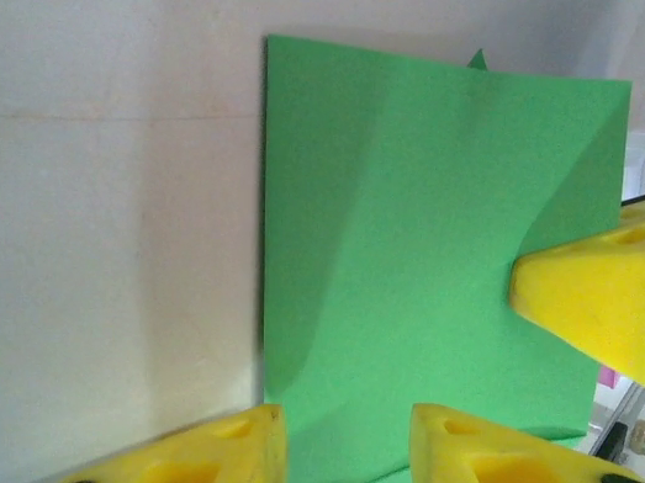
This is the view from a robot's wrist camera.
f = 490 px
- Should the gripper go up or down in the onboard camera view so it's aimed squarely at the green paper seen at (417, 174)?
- up
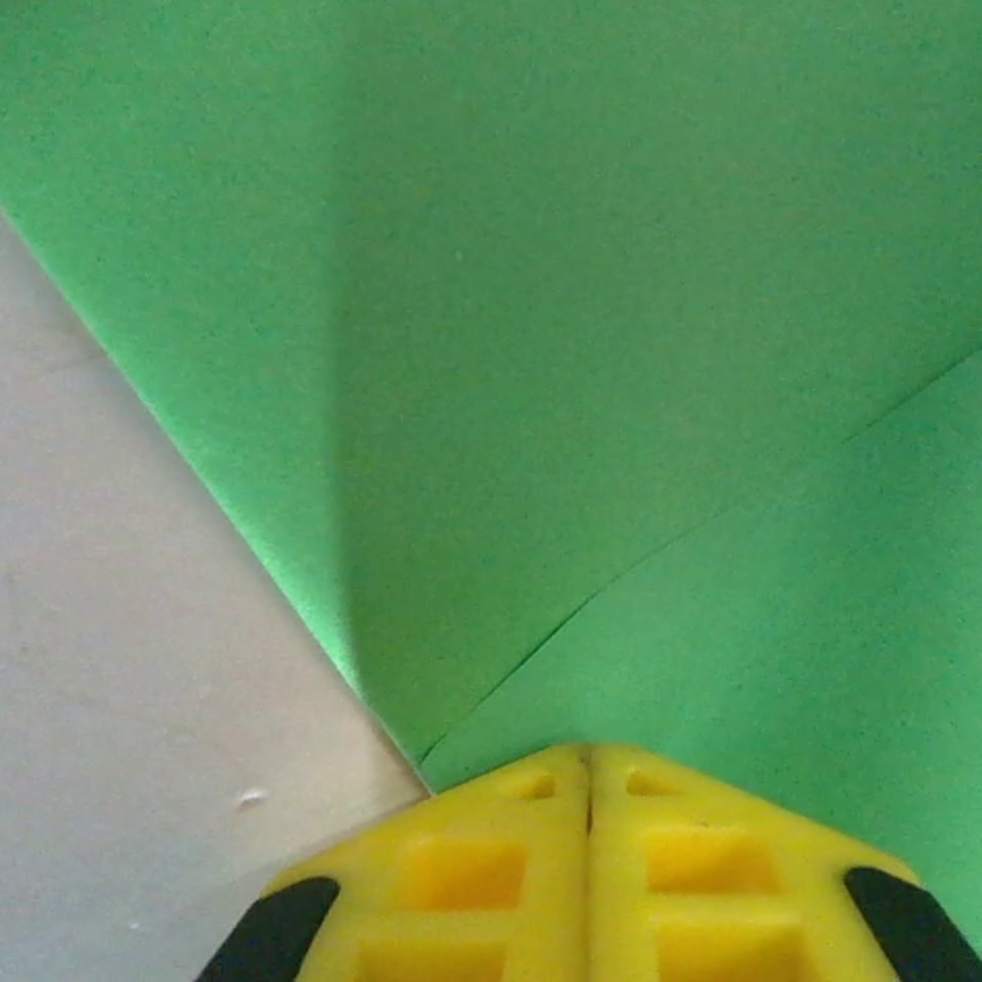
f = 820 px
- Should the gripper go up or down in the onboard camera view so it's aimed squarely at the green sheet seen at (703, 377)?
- up
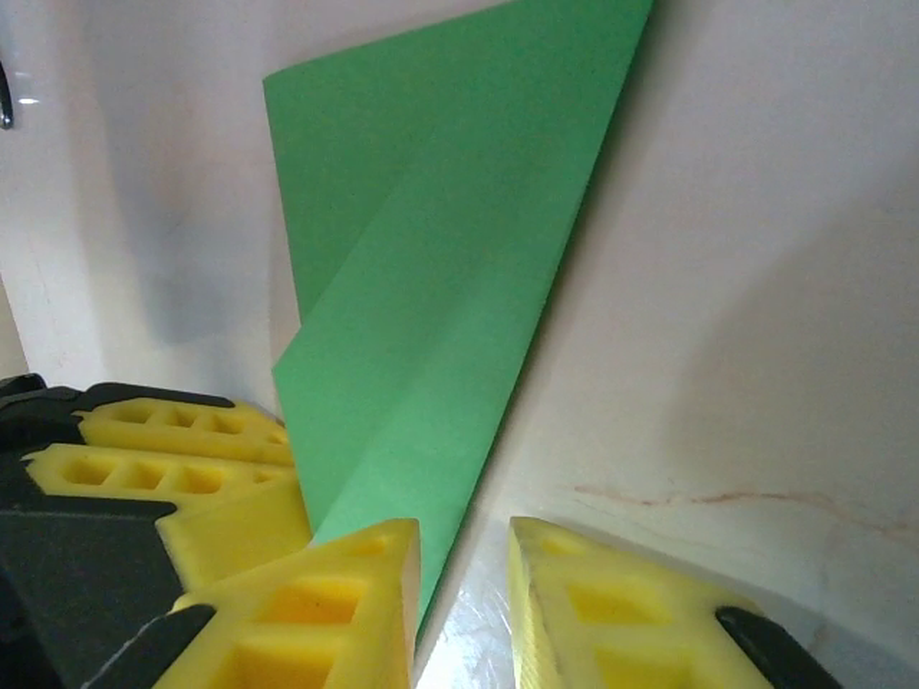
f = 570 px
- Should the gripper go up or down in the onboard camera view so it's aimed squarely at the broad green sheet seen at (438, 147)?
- up
